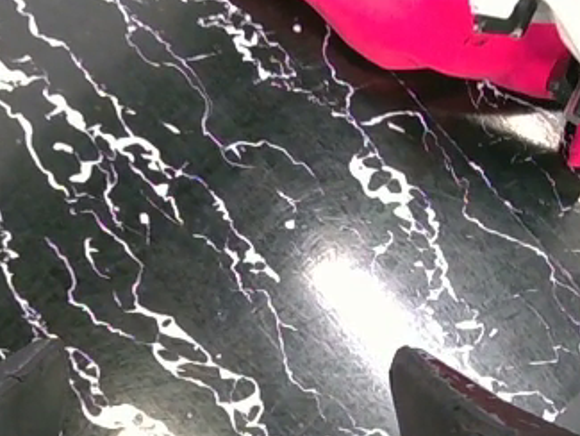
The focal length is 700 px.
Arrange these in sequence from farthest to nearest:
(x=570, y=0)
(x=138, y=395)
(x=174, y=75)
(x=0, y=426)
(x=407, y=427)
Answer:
1. (x=174, y=75)
2. (x=138, y=395)
3. (x=570, y=0)
4. (x=407, y=427)
5. (x=0, y=426)

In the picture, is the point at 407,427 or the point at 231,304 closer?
the point at 407,427

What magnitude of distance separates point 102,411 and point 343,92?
24.8 cm

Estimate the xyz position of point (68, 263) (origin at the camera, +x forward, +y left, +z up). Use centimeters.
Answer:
(41.9, 13.6, -2.8)

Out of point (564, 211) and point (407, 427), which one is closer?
point (407, 427)

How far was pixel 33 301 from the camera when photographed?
413mm

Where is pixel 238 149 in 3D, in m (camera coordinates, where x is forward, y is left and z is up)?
(0.439, 0.033, 0.042)

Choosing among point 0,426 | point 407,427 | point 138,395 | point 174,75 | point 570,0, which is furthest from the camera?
point 174,75

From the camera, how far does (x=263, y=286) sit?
16.81 inches

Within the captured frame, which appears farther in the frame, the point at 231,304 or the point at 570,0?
the point at 231,304

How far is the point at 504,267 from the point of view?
0.441m

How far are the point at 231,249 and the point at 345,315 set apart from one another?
8.1 centimetres

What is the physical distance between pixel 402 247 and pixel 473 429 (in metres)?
0.339

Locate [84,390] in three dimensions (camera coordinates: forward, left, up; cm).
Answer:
(40.8, 12.5, -10.4)

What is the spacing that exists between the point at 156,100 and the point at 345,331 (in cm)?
18.6

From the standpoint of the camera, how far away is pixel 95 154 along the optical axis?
0.431 m

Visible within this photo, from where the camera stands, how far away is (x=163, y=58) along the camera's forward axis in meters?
0.444

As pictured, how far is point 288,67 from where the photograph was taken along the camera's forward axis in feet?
1.475

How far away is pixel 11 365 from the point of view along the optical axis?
120mm

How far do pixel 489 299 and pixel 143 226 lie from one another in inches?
8.62

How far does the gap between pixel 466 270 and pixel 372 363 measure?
0.083 metres

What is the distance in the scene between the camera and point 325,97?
0.449 meters

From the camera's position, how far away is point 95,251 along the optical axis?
0.421m
